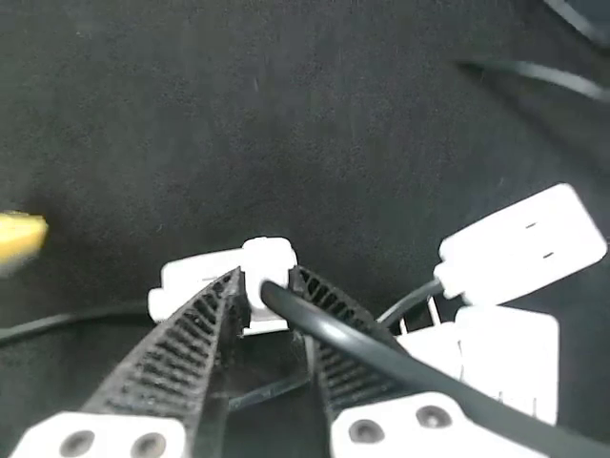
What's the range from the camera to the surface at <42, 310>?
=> 6.9 inches
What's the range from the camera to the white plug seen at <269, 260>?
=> 5.0 inches
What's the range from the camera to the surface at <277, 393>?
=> 6.4 inches
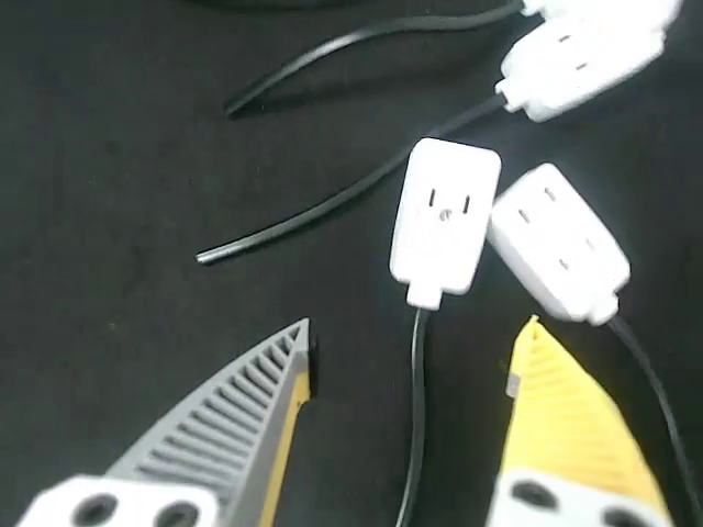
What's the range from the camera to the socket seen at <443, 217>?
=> 6.8 inches
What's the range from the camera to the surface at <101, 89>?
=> 7.8 inches
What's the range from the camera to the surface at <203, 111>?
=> 7.8 inches
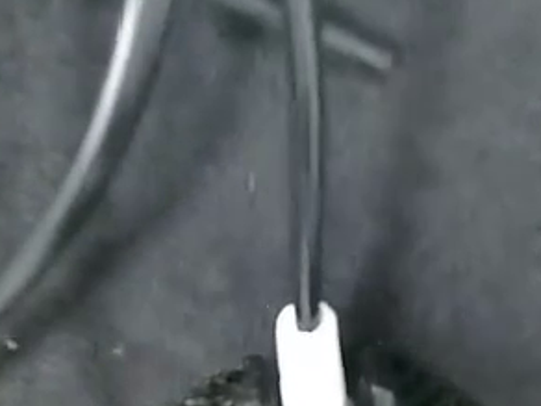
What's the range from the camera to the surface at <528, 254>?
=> 4.3 inches
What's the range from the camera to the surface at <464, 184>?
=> 4.2 inches
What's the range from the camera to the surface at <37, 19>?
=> 4.2 inches
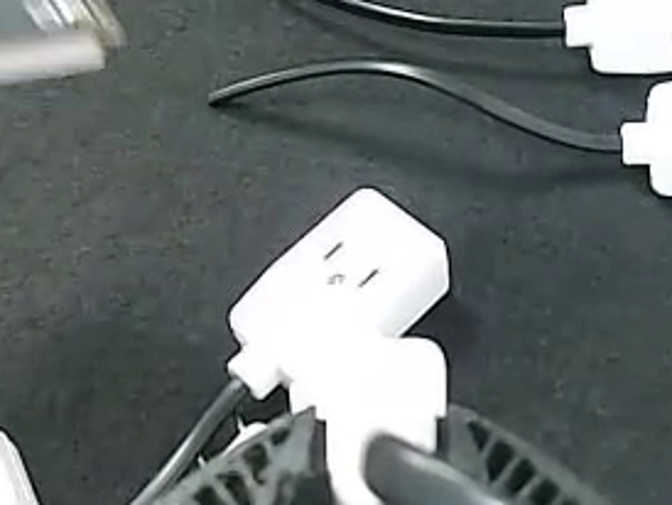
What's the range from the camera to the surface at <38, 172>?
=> 12.2 inches
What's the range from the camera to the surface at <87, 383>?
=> 10.7 inches
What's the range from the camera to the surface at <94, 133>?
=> 12.4 inches
